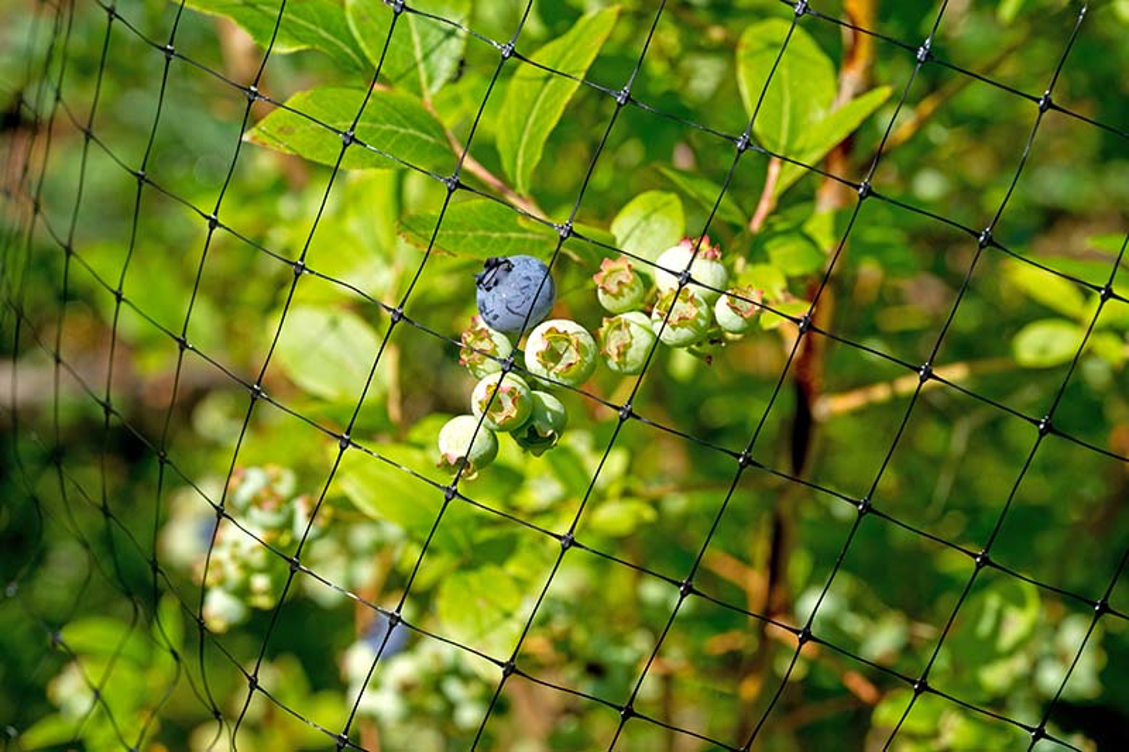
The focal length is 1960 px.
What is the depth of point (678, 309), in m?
0.331
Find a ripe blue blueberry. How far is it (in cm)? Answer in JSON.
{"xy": [514, 292], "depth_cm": 33.4}
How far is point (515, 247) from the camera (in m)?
0.343
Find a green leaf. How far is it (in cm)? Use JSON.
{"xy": [373, 129], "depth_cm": 35.3}
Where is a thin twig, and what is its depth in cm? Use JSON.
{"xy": [767, 195], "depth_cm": 37.3}
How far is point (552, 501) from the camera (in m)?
0.416
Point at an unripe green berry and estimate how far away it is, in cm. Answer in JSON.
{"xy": [560, 352], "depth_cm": 32.6}
